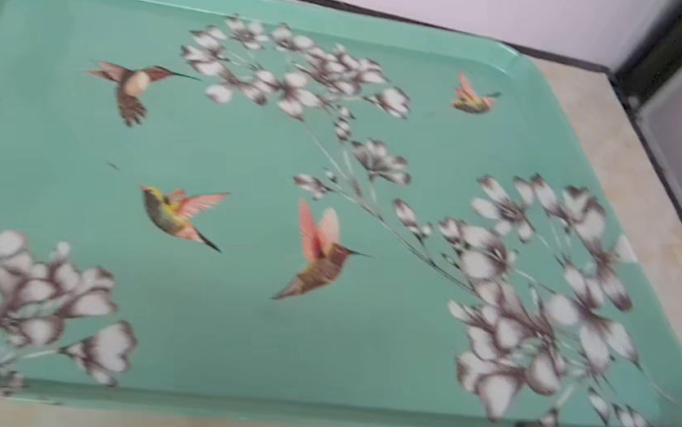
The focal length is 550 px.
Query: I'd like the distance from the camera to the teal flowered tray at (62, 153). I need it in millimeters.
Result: Its depth is about 306 mm.
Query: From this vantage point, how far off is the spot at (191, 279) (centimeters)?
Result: It's about 29.6 cm away.
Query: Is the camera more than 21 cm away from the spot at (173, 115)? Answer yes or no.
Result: Yes
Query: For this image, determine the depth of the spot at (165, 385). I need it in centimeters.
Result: Roughly 26.3 cm.
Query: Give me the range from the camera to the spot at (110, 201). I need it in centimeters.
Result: The depth is 30.2 cm.
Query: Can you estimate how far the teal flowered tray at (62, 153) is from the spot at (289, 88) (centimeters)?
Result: Somewhere around 17.1 cm.
